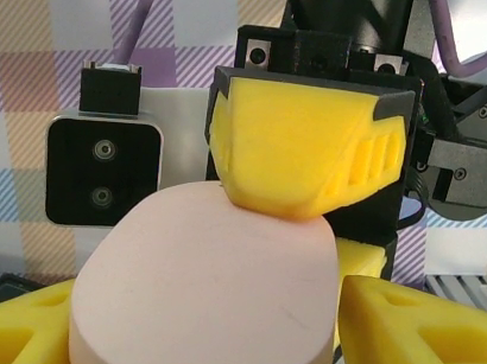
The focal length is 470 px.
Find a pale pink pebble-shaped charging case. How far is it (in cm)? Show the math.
Pixel: (206, 297)
Opposite edges: (73, 295), (336, 295)
Size in the image = 336 - 73 = 263 px
True size ≈ 3.8 cm
Distance = focal length × true size / size in the image = 470 × 3.8 / 263 = 6.8 cm
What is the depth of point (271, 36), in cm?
17.1
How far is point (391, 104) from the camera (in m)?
0.11
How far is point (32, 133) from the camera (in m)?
0.70
